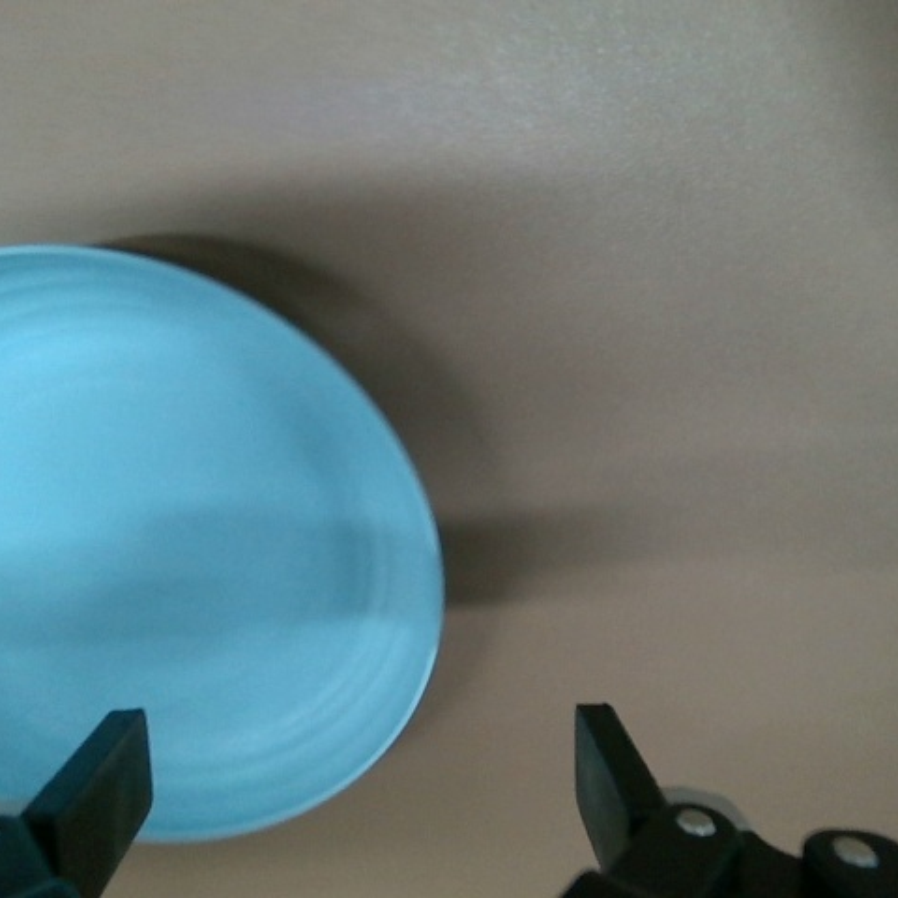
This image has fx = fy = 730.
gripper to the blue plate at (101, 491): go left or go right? left
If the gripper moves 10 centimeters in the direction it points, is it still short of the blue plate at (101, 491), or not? no
